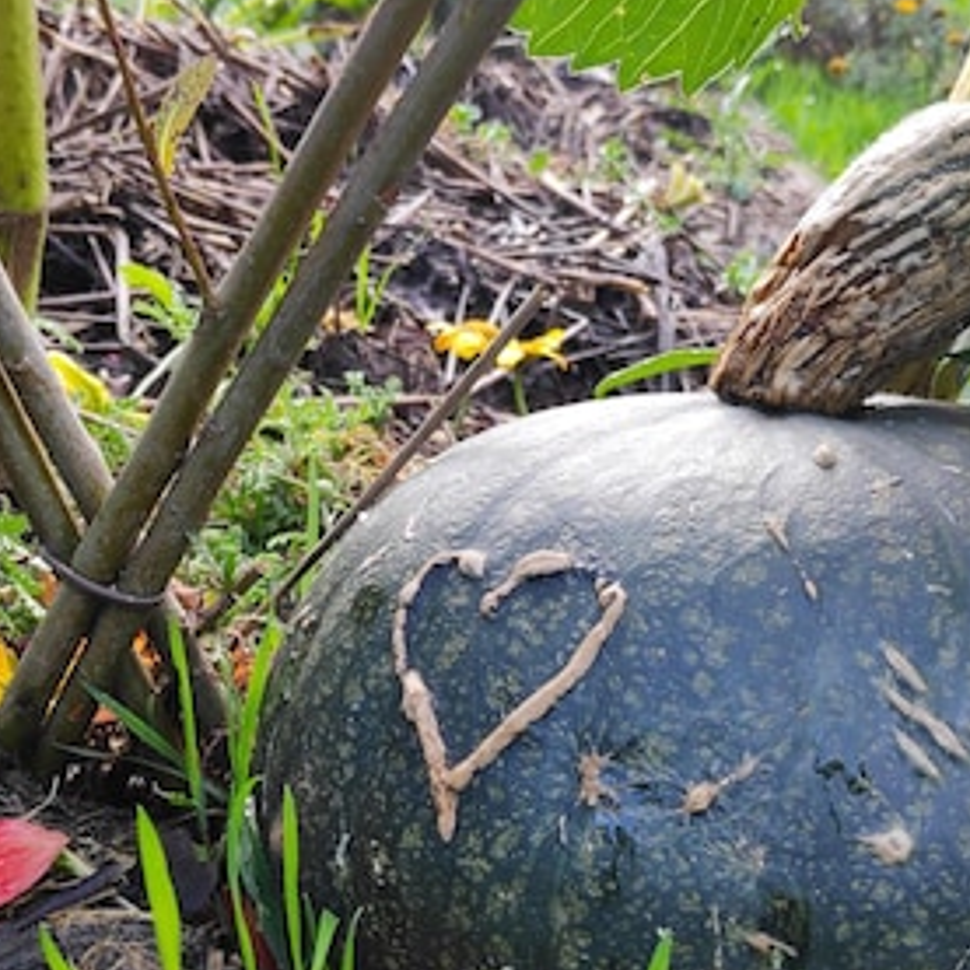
Operator: If you measured the yellow flower @ [485, 337] with a tape, what would you get along its longest side? A rough figure will do.
Robot: 47 millimeters
Operator: What distance is there between the yellow flower @ [485, 337] and the kabocha squash @ [789, 796]? A rough figure will do.
Robot: 395 millimeters
Operator: Identify the one closer to the camera: the yellow flower @ [485, 337] or the kabocha squash.
Robot: the kabocha squash
